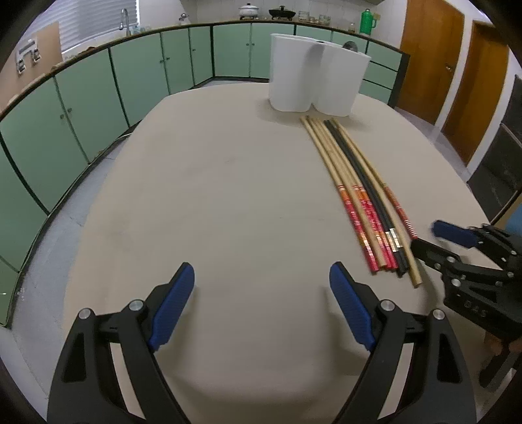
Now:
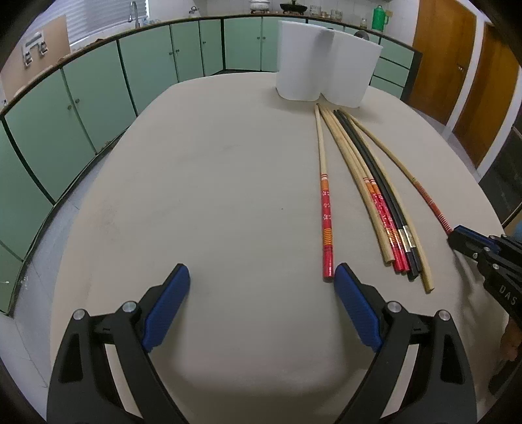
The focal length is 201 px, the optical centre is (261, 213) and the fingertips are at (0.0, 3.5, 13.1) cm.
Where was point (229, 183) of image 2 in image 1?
[230, 194]
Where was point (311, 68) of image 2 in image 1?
[303, 80]
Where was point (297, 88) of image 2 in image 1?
[289, 99]
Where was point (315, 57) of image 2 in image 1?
[307, 70]
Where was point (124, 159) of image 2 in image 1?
[126, 171]
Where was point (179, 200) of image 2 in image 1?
[185, 211]
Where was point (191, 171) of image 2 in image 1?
[194, 183]
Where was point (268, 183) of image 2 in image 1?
[267, 194]
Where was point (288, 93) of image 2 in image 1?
[281, 104]
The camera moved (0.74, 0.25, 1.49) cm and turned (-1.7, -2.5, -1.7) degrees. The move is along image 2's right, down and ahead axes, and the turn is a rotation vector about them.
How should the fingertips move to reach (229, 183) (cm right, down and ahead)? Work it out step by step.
Match in image 1: (230, 194)
Lens distortion: too large to triangulate
Depth ≈ 16.0 cm
Right of the camera = (x − centre x) × depth / focal length = (229 − 261) × 16.0 / 201 = -2.5 cm
Down from the camera = (y − centre y) × depth / focal length = (183 − 213) × 16.0 / 201 = -2.4 cm
Offset = (right, down, depth) − fingertips = (-2.5, -2.4, 16.0) − (0.0, 3.5, 13.1) = (-2.5, -5.9, 2.9) cm
Is that point where the fingertips would close? no
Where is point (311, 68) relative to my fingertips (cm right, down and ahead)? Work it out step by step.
Match in image 1: (303, 80)
Lens distortion: too large to triangulate
Depth ≈ 21.6 cm
Right of the camera ≈ 6.8 cm
Down from the camera ≈ -20.0 cm
Offset = (right, down, depth) − fingertips = (6.8, -20.0, 21.6) − (0.0, 3.5, 13.1) = (6.8, -23.5, 8.5) cm
Is that point where the fingertips would close? no
